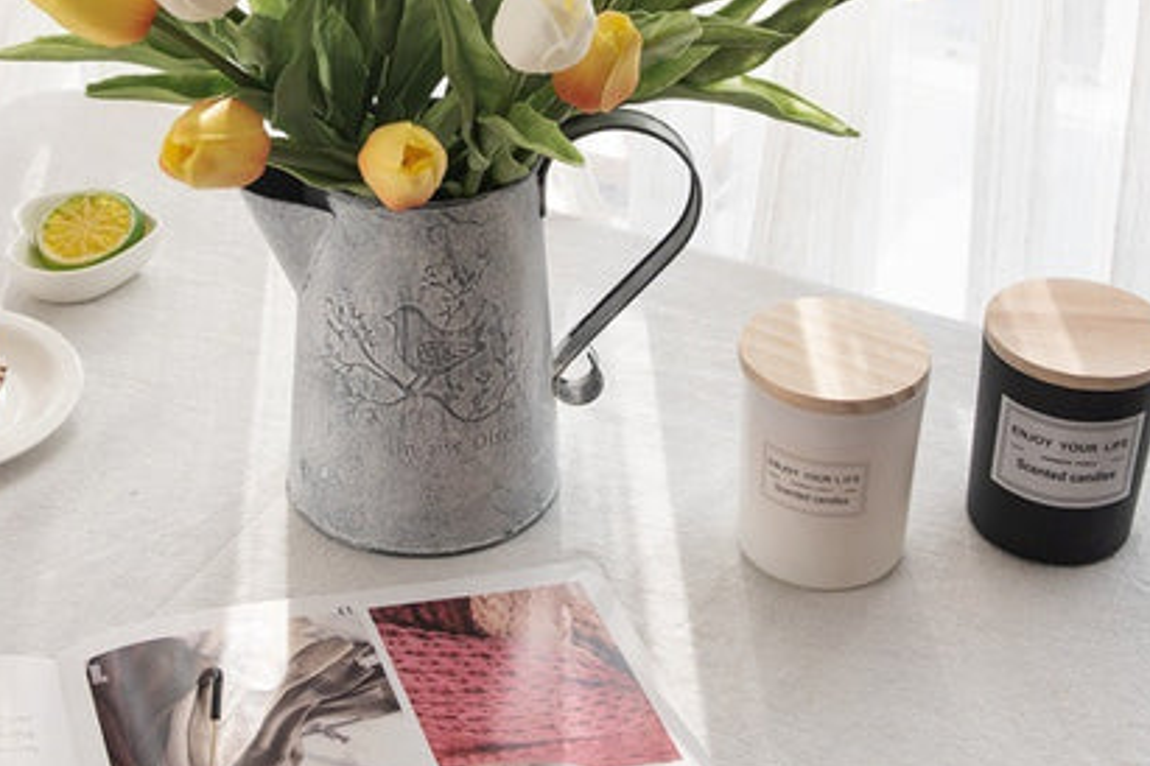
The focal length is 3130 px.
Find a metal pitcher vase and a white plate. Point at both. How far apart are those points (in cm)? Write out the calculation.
Metal pitcher vase: pixel (437, 356), depth ~ 112.3 cm
White plate: pixel (1, 440), depth ~ 124.2 cm
Gap across the image ~ 17.9 cm
Depth gap = 124.2 - 112.3 = 11.9 cm
Distance = sqrt(gap across the image**2 + depth gap**2) = sqrt(17.9**2 + 11.9**2) = 21.5 cm
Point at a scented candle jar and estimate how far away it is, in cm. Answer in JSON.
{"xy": [829, 440], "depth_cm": 112.6}
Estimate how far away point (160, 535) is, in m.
1.200
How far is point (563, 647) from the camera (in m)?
1.128
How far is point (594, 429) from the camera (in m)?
1.267
